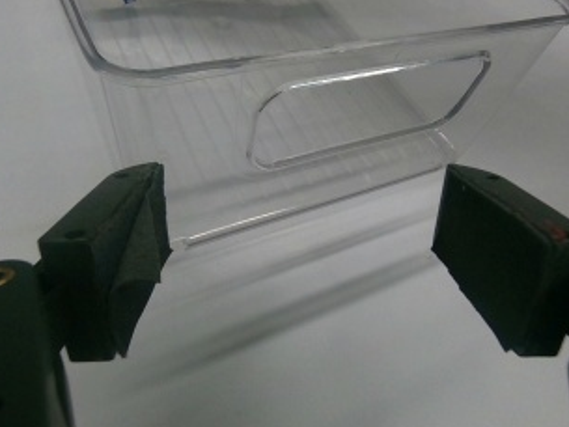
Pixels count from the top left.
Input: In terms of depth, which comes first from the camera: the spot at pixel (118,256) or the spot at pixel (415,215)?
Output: The spot at pixel (118,256) is the nearer one.
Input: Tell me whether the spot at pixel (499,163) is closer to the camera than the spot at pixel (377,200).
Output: No
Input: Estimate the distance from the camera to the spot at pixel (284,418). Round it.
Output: Its depth is about 13 centimetres.
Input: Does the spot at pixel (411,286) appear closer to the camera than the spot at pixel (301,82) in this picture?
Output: No
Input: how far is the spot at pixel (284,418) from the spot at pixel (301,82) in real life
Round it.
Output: About 10 centimetres, straight-line.
